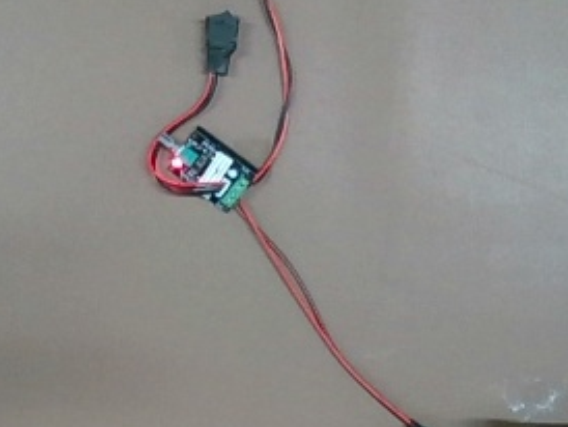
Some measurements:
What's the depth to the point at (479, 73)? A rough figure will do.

540 millimetres

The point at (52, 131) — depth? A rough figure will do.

519 millimetres

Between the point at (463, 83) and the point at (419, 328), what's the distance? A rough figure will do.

164 millimetres

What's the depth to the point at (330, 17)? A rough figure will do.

530 millimetres

